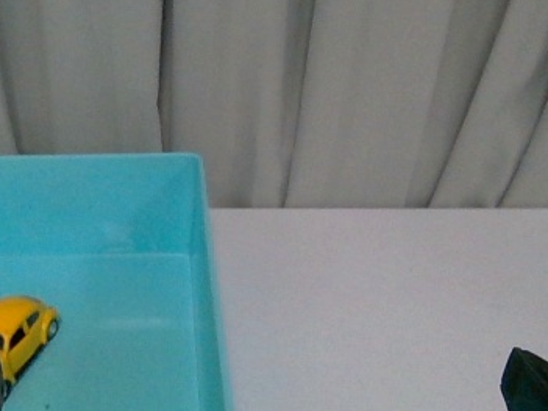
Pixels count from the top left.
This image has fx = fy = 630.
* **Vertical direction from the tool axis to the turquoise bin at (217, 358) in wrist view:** Down
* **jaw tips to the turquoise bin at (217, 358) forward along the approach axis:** 16.1 centimetres
